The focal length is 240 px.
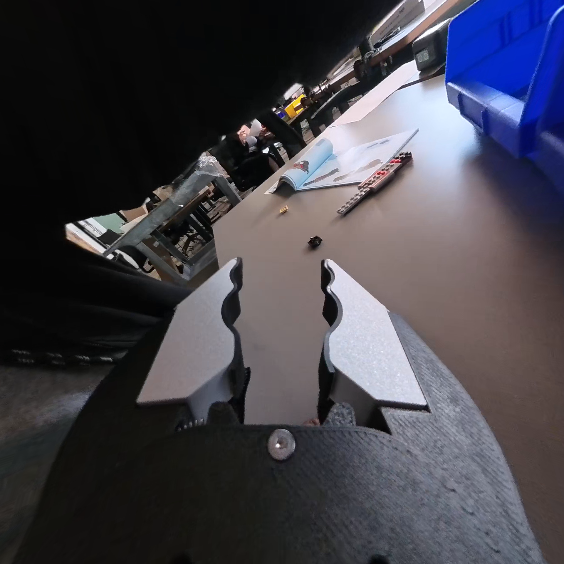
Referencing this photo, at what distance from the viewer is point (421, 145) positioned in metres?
0.326

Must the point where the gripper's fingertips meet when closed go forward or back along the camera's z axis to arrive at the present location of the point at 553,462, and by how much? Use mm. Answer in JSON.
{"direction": "back", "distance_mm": 58}

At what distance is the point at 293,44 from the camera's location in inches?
4.82

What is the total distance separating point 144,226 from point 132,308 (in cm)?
190.3

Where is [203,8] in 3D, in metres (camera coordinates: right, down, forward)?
(-0.037, -0.130, 0.113)

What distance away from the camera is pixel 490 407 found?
0.379ft

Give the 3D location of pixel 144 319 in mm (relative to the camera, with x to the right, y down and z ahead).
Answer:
(-130, 36, 223)

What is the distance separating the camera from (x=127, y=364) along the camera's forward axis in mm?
71

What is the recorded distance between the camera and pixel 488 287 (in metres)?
0.153

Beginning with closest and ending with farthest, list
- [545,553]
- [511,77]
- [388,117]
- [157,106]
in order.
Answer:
[545,553] < [157,106] < [511,77] < [388,117]

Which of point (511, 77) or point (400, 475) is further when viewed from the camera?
point (511, 77)

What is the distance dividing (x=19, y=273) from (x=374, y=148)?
47.6 centimetres

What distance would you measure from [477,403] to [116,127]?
254 mm

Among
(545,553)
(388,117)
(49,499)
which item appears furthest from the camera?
(388,117)

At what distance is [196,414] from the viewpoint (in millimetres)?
65

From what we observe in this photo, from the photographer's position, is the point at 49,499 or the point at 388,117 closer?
the point at 49,499

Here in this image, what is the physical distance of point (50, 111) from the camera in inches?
5.06

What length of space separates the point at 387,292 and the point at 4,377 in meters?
0.253

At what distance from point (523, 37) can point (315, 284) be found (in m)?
0.343

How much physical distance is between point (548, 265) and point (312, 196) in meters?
0.345

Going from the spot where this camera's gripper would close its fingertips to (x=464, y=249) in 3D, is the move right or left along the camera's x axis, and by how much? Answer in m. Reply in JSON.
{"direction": "right", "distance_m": 0.142}

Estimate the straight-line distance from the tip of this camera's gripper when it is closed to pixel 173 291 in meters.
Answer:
0.163

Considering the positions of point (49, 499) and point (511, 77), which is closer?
point (49, 499)

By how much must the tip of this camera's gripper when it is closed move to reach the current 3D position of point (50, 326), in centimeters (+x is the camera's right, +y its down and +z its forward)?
(-15.5, 4.5, 0.7)

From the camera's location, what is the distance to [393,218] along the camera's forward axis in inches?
10.10

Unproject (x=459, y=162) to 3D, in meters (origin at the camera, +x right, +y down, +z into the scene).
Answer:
(0.190, -0.128, 0.254)

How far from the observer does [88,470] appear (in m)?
0.049
